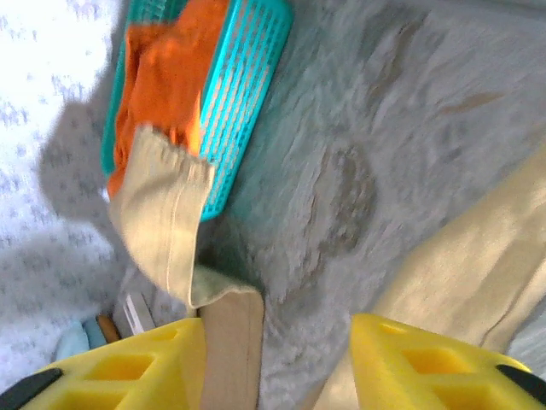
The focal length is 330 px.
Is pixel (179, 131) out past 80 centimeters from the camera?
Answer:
no
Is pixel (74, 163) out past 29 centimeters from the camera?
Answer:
yes
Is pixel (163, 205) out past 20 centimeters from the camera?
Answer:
yes
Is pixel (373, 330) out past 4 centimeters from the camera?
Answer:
yes
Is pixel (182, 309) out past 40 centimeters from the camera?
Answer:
yes
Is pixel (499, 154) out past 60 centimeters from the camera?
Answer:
no
